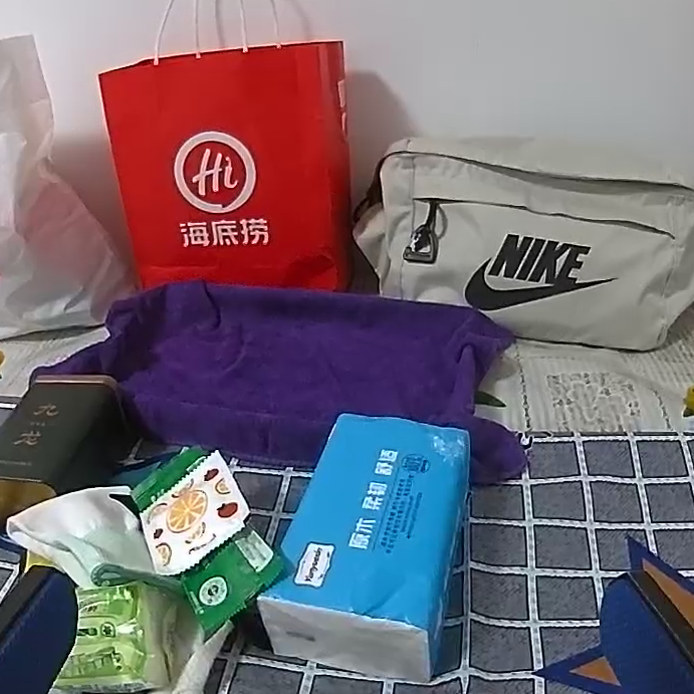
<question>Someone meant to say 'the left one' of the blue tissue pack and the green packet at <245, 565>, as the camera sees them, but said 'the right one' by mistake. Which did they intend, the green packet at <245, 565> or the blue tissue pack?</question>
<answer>the green packet</answer>
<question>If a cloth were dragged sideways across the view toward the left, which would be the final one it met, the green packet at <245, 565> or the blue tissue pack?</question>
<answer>the green packet</answer>
